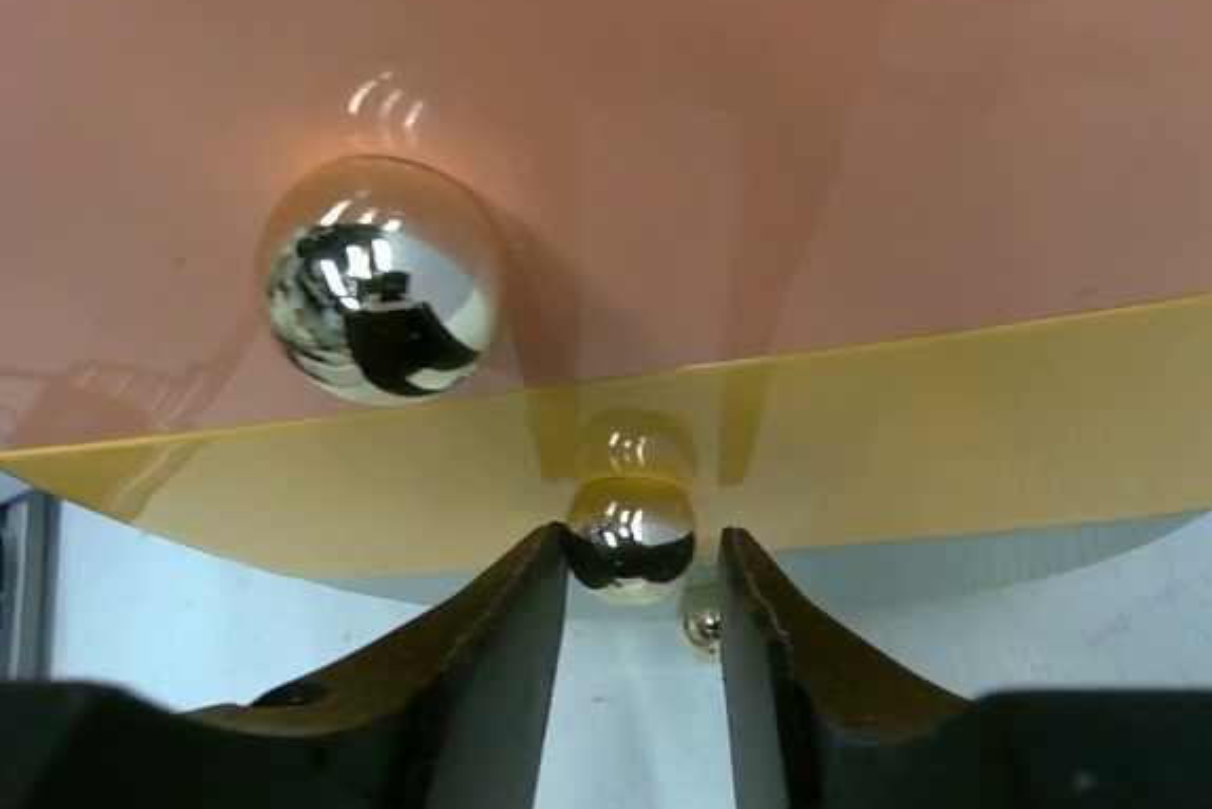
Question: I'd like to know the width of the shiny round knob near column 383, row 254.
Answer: around 2.1 centimetres

